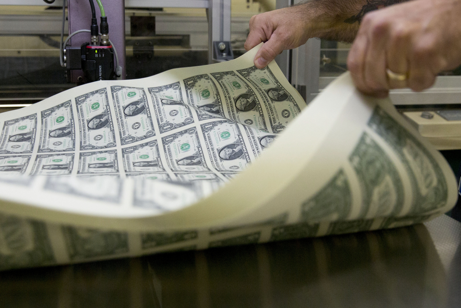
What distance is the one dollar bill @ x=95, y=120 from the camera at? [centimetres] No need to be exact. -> Estimated at 98 cm.
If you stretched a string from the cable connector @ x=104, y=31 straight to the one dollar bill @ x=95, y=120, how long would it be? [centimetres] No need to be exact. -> Roughly 22 cm in a straight line.
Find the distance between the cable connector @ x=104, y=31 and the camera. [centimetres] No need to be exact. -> The camera is 110 cm from the cable connector @ x=104, y=31.
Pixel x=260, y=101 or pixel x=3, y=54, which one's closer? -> Pixel x=260, y=101 is closer to the camera.
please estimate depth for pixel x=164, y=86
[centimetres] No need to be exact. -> Close to 106 cm.
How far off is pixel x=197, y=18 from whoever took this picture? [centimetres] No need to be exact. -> 147 cm.
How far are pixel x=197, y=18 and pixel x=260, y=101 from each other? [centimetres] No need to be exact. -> Straight line: 51 cm.
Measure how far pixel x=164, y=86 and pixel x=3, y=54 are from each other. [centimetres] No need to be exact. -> About 55 cm, straight-line.
